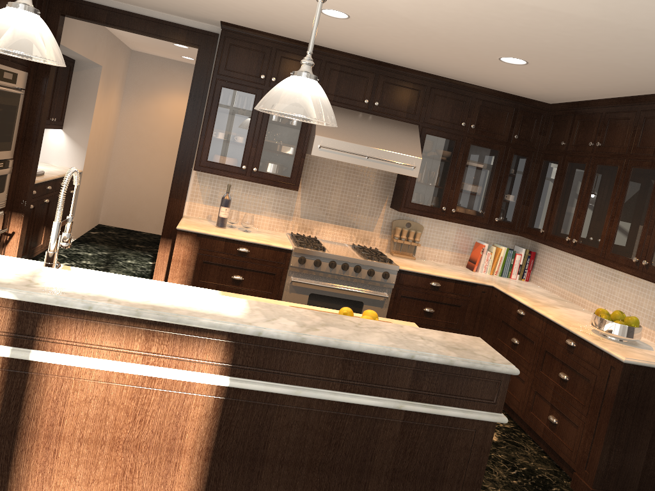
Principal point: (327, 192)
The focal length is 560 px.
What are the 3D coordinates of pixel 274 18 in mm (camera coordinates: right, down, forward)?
(-389, -1268, 4115)

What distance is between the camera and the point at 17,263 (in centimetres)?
200

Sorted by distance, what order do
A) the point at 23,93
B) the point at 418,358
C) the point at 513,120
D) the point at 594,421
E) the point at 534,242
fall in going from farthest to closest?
the point at 534,242 > the point at 513,120 > the point at 23,93 > the point at 594,421 > the point at 418,358

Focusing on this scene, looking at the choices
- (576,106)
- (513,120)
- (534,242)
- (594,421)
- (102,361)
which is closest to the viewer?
(102,361)

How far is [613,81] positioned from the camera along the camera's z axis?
3.82 meters

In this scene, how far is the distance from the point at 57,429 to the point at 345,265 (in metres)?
3.00

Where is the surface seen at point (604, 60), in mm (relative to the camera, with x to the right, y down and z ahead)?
(1639, -781, 3346)

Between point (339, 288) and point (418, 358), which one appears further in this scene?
point (339, 288)

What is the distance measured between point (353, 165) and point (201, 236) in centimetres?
158

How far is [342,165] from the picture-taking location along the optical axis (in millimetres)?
5246

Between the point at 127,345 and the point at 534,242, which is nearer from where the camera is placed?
the point at 127,345

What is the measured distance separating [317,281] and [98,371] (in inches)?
116

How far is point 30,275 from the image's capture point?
1894mm

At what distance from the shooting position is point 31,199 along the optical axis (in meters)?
4.92

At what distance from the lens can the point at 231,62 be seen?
4.71m

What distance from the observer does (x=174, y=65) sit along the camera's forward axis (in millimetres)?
8283

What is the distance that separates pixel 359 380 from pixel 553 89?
3.38 metres

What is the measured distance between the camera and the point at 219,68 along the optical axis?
4686 millimetres

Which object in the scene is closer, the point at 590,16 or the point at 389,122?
the point at 590,16

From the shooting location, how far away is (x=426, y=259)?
5.48 metres

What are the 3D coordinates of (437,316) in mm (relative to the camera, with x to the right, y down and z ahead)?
(960, 1079, 4913)

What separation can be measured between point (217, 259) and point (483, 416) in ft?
9.52

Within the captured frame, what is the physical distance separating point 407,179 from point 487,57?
4.84ft
